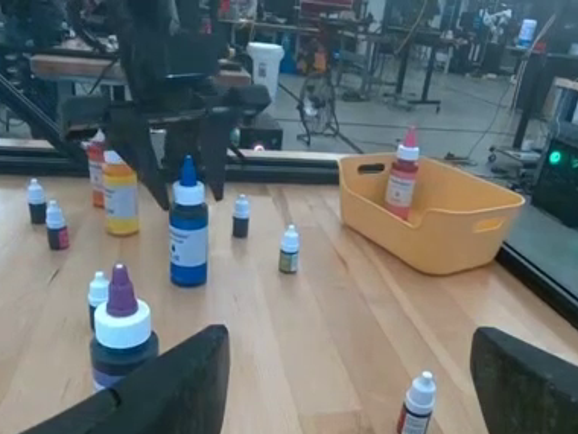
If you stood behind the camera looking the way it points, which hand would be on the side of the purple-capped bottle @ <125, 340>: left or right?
left
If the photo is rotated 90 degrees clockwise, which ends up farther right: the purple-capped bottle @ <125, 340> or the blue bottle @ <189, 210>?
the blue bottle
